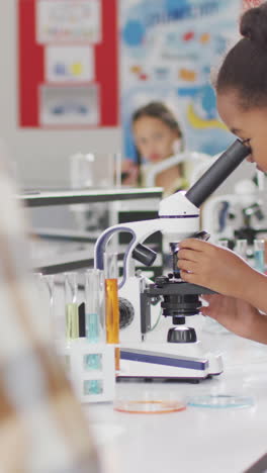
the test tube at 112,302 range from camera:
1.6 meters
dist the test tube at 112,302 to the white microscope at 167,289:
0.1 meters
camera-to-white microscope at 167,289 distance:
1.7 meters
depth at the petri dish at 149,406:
1.5 meters
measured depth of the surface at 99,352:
1.5 meters
